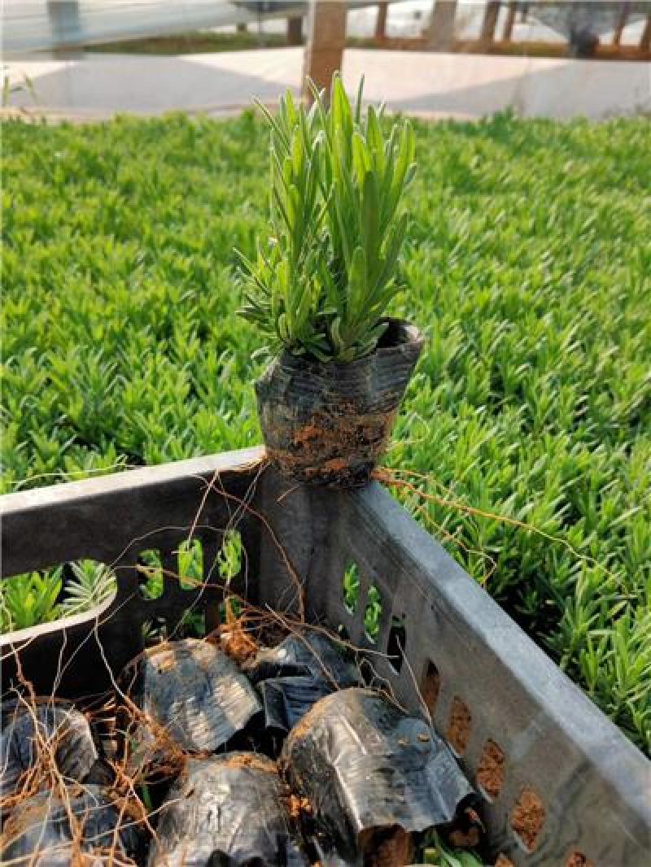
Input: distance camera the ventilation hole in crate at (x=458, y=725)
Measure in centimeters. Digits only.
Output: 58.6
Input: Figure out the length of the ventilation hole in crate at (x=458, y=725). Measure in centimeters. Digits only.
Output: 3.0
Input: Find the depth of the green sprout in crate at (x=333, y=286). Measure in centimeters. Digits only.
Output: 54.6
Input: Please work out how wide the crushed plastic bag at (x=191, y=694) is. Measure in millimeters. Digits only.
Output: 69
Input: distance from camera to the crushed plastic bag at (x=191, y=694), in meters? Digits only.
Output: 0.596
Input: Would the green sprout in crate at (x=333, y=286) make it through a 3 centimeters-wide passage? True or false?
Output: false
